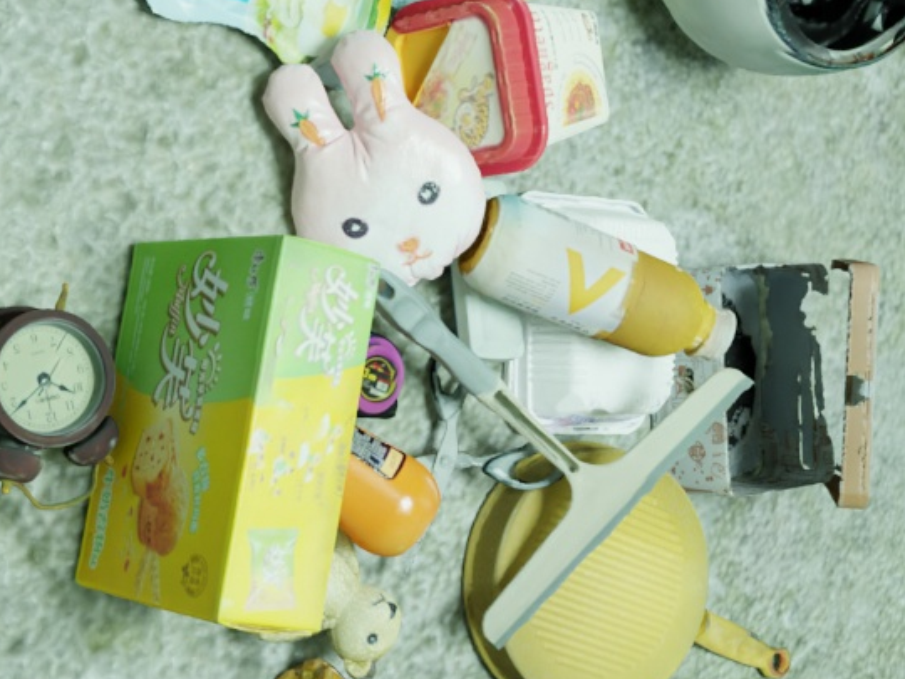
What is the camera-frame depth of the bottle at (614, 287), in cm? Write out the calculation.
Edges: (478, 236), (731, 343)
Physical size across the view ≈ 18.2 cm
Size in the image = √((731 − 478)² + (343 − 236)²) = 275 px
Focal length ≈ 1540 px
Distance = focal length × physical size / size in the image = 1540 × 18.2 / 275 = 101.9 cm
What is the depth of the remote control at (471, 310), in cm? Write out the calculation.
Edges: (484, 180), (506, 362)
Physical size across the view ≈ 12.5 cm
Size in the image = √((506 − 484)² + (362 − 180)²) = 183 px
Distance = focal length × physical size / size in the image = 1540 × 12.5 / 183 = 105.2 cm
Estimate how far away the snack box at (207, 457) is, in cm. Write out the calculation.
Edges: (263, 235), (197, 619)
Physical size across the view ≈ 21.8 cm
Size in the image = √((263 − 197)² + (619 − 235)²) = 390 px
Distance = focal length × physical size / size in the image = 1540 × 21.8 / 390 = 86.1 cm
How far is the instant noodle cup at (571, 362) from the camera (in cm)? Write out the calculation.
Edges: (591, 196), (591, 436)
Physical size across the view ≈ 17.2 cm
Size in the image = 436 − 196 = 240 px
Distance = focal length × physical size / size in the image = 1540 × 17.2 / 240 = 110.4 cm
